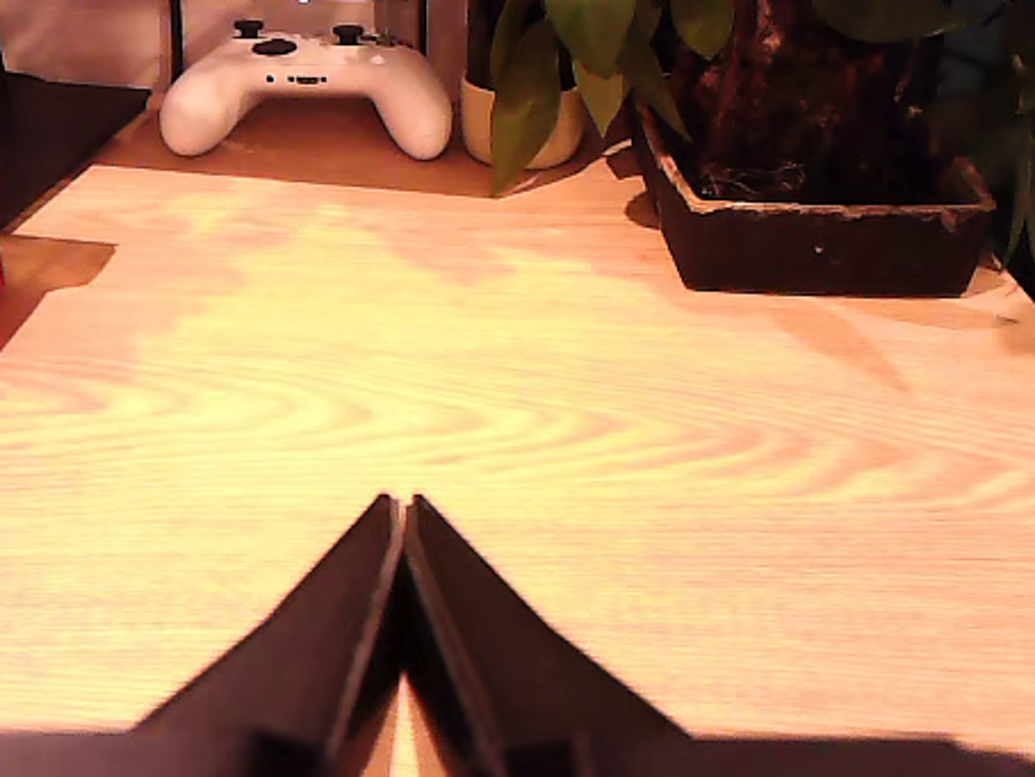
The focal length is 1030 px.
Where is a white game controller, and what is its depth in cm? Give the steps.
Pixel: (258, 67)
Endpoints: (170, 88), (443, 91)
Span in the image = sqrt((443 - 170)^2 + (91 - 88)^2) = 273 px
Physical span: about 15.1 cm
Distance from the camera = focal length * physical span / span in the image = 1030 * 15.1 / 273 = 57.0 cm
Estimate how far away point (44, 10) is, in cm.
64.0
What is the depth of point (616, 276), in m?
0.461
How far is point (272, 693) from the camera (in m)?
0.084
